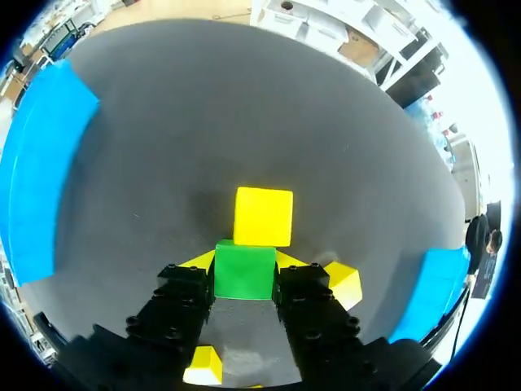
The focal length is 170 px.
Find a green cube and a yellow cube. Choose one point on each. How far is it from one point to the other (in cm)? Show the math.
Green cube: pixel (245, 268), depth ~ 8.2 cm
Yellow cube: pixel (263, 209), depth ~ 8.6 cm
Difference in the image plane ~ 3.2 cm
Depth difference = 8.6 - 8.2 = 0.4 cm
Straight-line distance = sqrt(difference in the image plane**2 + depth difference**2) = sqrt(3.2**2 + 0.4**2) = 3.2 cm
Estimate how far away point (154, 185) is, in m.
0.108
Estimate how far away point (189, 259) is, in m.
0.104
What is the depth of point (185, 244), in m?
0.105
